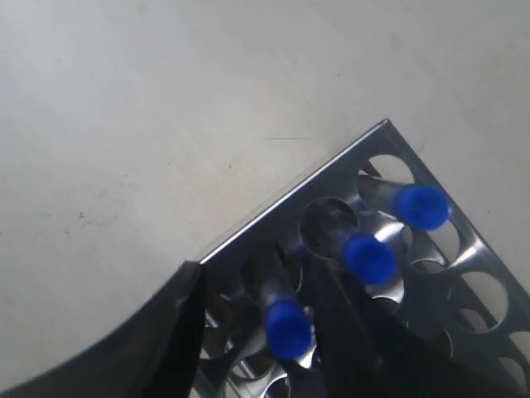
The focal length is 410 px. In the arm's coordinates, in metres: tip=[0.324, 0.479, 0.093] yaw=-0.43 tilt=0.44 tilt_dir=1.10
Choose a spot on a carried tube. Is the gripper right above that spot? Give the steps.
Carried tube: pixel (286, 327)
Spot straight below the gripper: (261, 290)
Gap right in the image ~ 0.006 m
Gap up in the image ~ -0.005 m
Image right, in the arm's axes = (cos(yaw), sin(yaw)) = (cos(-0.43), sin(-0.43)) = (0.909, -0.417)
Image up, in the arm's axes = (-sin(yaw), cos(yaw)) = (0.417, 0.909)
Move = gap right * image right + gap up * image up = 0.006 * (0.909, -0.417) + (-0.005) * (0.417, 0.909) = (0.003, -0.007) m
Target = tip + move = (0.324, 0.479) + (0.003, -0.007) = (0.327, 0.472) m
Length of the move = sqrt(0.003**2 + (-0.007)**2) = 0.008 m
Lined up (within 0.02 m)? 0.008 < 0.02, so yes
